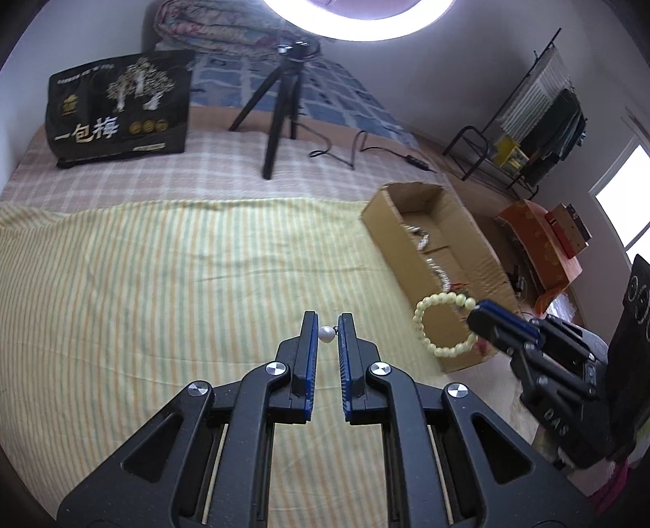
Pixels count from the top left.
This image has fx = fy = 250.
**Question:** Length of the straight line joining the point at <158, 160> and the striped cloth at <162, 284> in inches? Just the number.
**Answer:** 7.6

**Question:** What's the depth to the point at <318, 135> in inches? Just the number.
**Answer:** 17.7

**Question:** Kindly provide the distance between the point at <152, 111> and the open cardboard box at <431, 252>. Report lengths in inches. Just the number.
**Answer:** 18.1

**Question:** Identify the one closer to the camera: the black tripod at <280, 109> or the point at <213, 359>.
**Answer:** point at <213, 359>

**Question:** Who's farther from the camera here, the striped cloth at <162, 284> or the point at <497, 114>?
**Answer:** point at <497, 114>

